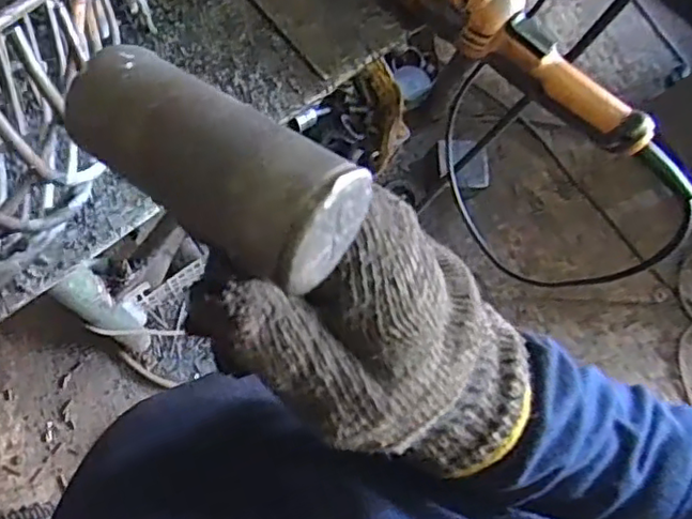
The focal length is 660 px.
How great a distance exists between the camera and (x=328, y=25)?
0.53 meters

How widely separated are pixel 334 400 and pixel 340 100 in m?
1.12

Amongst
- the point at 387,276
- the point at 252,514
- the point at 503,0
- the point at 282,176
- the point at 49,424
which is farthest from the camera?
the point at 49,424

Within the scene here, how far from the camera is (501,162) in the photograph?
4.829 ft

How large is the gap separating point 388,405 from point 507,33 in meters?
0.37

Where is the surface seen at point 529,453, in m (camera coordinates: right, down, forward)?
(0.070, 0.075, 0.285)

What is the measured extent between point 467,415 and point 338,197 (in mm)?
168

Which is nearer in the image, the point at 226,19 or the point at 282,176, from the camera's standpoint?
the point at 282,176

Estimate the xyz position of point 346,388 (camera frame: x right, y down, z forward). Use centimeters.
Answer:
(-0.1, 4.1, 22.0)

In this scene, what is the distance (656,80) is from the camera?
159.0cm

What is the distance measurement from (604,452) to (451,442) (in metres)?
0.08

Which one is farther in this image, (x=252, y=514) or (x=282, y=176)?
(x=252, y=514)

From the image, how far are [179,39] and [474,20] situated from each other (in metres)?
0.23

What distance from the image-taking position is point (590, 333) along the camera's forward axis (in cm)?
147.5

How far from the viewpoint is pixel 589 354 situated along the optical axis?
4.918ft

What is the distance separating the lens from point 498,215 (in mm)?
1487

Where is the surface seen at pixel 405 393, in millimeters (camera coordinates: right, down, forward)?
(18, 43, 229)

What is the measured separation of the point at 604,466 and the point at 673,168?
0.28 meters

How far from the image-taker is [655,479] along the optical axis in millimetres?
317

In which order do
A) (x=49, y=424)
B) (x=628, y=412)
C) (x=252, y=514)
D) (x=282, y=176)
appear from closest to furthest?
(x=282, y=176) < (x=252, y=514) < (x=628, y=412) < (x=49, y=424)

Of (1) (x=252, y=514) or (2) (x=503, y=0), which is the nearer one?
(1) (x=252, y=514)

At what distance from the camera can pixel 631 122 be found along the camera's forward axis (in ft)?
1.64

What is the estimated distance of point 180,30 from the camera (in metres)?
0.51
